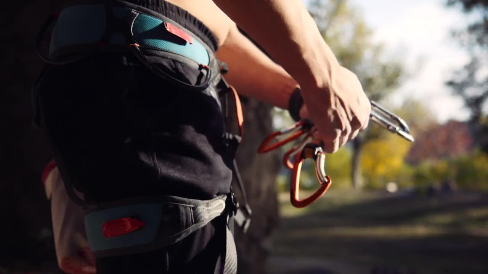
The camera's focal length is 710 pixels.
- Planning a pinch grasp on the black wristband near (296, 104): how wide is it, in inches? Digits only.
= 0.9
